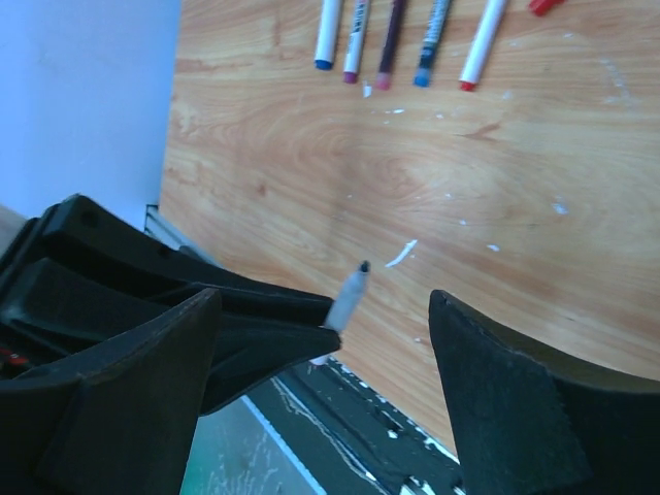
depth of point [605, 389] Its depth is about 0.060 meters.
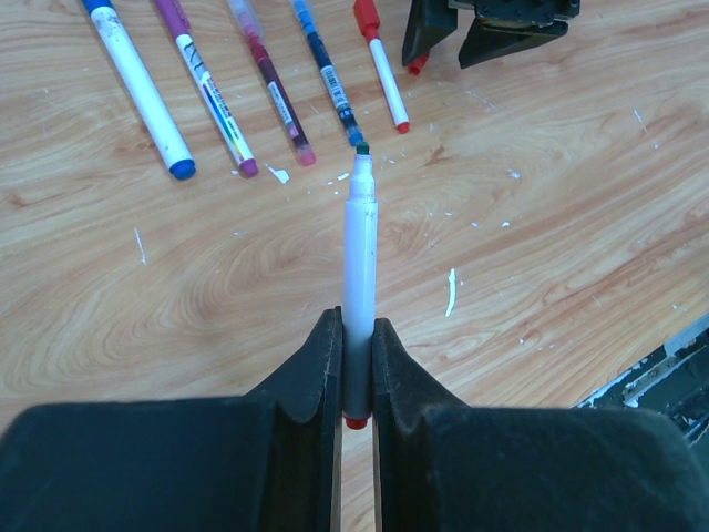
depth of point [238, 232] Its depth is about 0.263 meters.
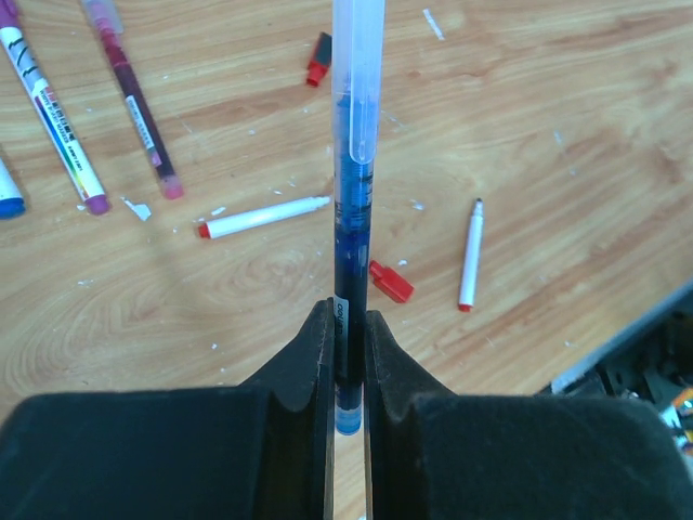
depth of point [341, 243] Its depth is about 0.111 meters.
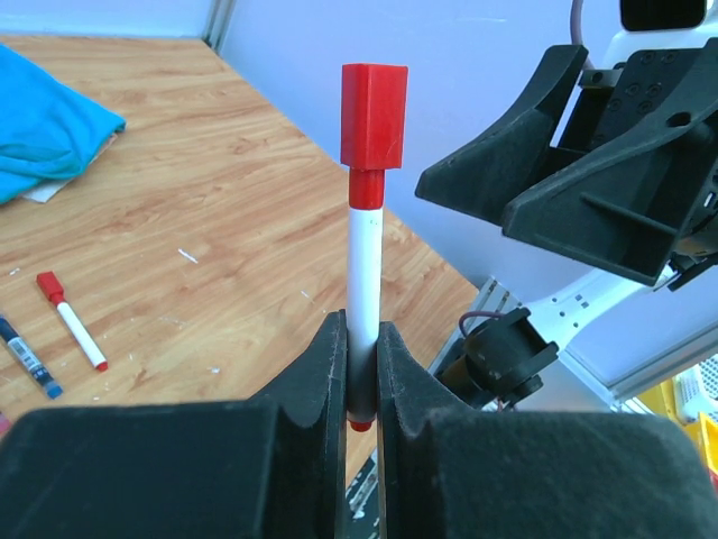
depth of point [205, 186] Its depth is about 0.580 meters.
